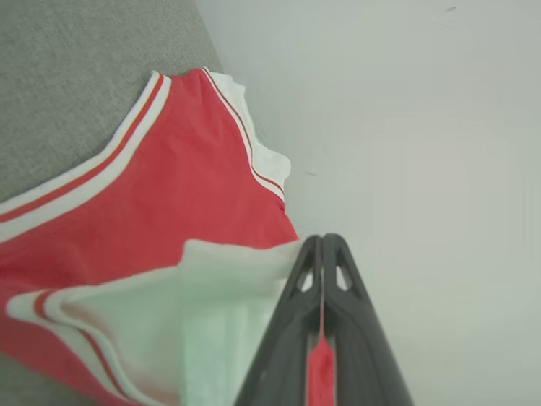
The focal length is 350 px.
[request] Given 90 centimeters, is pixel 414,34 nearer the camera than that?
[reply] Yes
[request] Given 38 centimeters, is pixel 365,117 nearer the camera than that?
[reply] No
[request] Given 100 centimeters, is pixel 417,362 nearer the camera than that?
[reply] Yes
[request] Given 30 centimeters, is pixel 538,238 nearer the camera than that?
[reply] No
